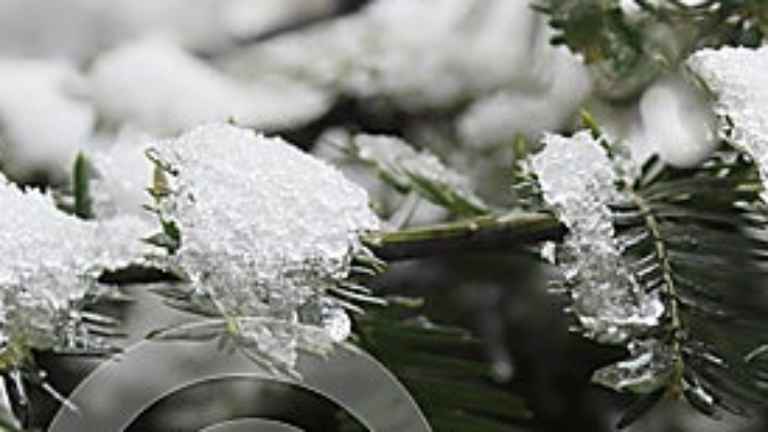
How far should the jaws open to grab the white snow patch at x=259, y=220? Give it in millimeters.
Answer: Roughly 54 millimeters
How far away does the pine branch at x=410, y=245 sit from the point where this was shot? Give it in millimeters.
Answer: Roughly 661 millimeters
